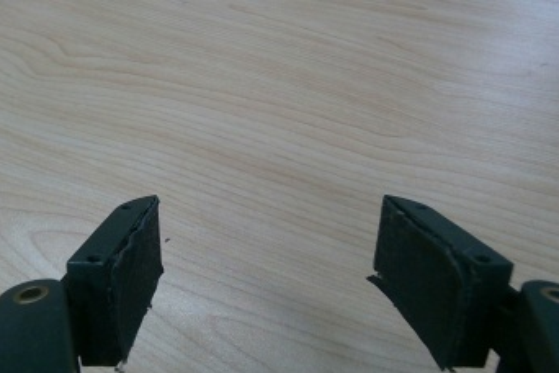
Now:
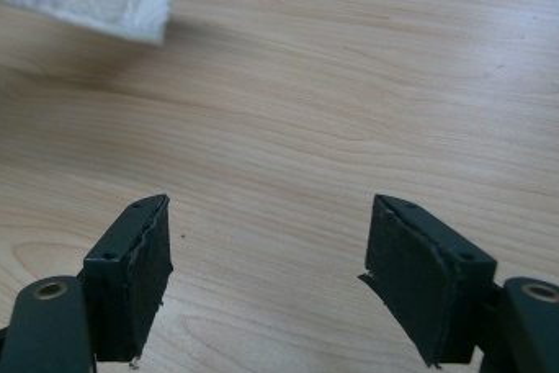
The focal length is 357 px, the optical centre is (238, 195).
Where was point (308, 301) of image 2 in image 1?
[344, 307]
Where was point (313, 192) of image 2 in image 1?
[347, 190]
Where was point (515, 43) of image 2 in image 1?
out of view
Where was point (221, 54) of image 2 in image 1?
[248, 39]
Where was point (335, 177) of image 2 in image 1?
[371, 175]
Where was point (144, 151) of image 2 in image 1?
[169, 138]
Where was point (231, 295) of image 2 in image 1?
[262, 296]
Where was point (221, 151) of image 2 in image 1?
[250, 142]
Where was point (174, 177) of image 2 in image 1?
[200, 167]
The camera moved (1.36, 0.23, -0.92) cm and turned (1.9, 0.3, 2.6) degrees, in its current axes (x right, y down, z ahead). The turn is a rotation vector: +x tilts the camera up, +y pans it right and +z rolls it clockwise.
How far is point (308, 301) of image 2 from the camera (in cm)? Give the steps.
Same point in image 1: (344, 307)
Lens distortion: small
With the camera's turn undone = (344, 307) rotated by (-1.9, -0.3, -2.6) degrees = (348, 315)
Shift in x = 348 - 308 = 40 px
Pixels from centre = 348 - 238 = 110 px
Depth = (focal length * move right - pixels from centre * move ahead) / shift = (357 * 1.36 - 110 * (-0.92)) / 40 = (485.52 - (-101.2)) / 40 = 586.72 / 40 = 14.7 cm
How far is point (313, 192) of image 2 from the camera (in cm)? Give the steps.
Same point in image 1: (347, 190)
Lens distortion: small
With the camera's turn undone = (347, 190) rotated by (-1.9, -0.3, -2.6) degrees = (345, 197)
Shift in x = 345 - 313 = 32 px
Pixels from centre = 345 - 238 = 107 px
Depth = (focal length * move right - pixels from centre * move ahead) / shift = (357 * 1.36 - 107 * (-0.92)) / 32 = (485.52 - (-98.44)) / 32 = 583.96 / 32 = 18.2 cm
